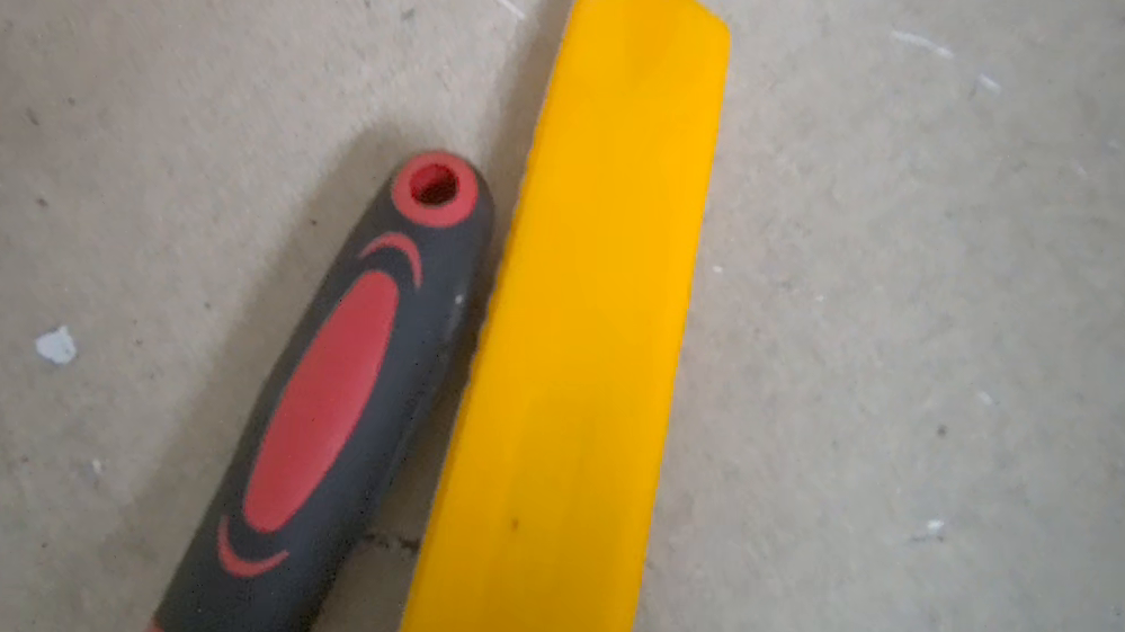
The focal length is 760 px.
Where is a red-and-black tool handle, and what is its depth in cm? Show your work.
Location: (378, 335)
Edges: (264, 385), (402, 456)
Size in the image = sqrt((402 - 264)^2 + (456 - 385)^2) = 155 px
True size ≈ 1.8 cm
Distance = focal length * true size / size in the image = 760 * 1.8 / 155 = 8.8 cm
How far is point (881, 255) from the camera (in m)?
0.11
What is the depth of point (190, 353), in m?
0.11
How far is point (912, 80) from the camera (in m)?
0.12
